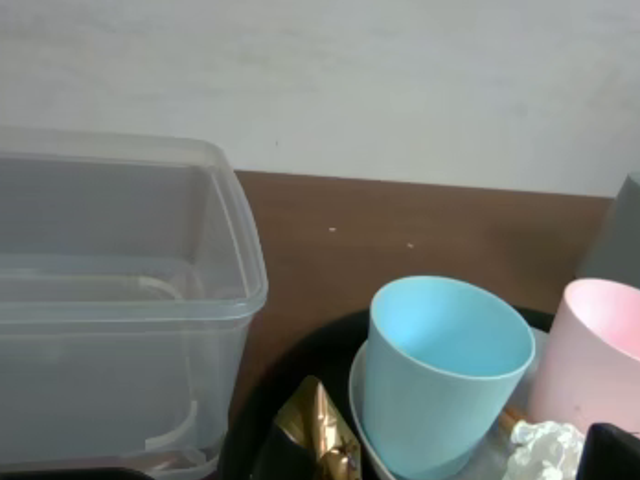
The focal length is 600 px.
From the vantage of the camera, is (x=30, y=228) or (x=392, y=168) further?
(x=392, y=168)

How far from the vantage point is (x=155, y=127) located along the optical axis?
0.614 metres

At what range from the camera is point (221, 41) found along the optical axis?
1.916 feet

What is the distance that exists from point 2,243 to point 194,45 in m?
0.280

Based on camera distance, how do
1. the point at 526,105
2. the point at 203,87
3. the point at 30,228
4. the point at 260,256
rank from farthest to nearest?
the point at 526,105 > the point at 203,87 > the point at 30,228 > the point at 260,256

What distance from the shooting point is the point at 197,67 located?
0.591 meters

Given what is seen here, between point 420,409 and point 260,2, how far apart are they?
1.444 feet

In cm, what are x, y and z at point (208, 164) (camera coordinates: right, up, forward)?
(-7.4, 5.0, 39.1)

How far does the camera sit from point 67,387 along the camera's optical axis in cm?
25.3

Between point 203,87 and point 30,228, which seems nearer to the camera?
point 30,228

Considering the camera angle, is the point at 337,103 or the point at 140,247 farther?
the point at 337,103

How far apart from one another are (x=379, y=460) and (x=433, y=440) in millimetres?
35

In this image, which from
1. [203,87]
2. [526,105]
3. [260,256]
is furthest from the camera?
[526,105]

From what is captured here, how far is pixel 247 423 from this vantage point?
0.309 meters

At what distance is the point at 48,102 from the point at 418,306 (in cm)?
44.6

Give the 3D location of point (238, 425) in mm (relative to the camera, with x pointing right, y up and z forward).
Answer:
(-42, -95, 303)

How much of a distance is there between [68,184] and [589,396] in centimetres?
33.7

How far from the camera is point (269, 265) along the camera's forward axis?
492 millimetres

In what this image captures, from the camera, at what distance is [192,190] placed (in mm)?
406

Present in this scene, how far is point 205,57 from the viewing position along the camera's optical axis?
0.589m

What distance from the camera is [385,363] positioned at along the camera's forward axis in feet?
0.914

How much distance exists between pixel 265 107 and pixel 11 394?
43.8 cm

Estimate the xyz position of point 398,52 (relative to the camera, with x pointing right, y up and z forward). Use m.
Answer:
(0.081, 0.195, 0.628)
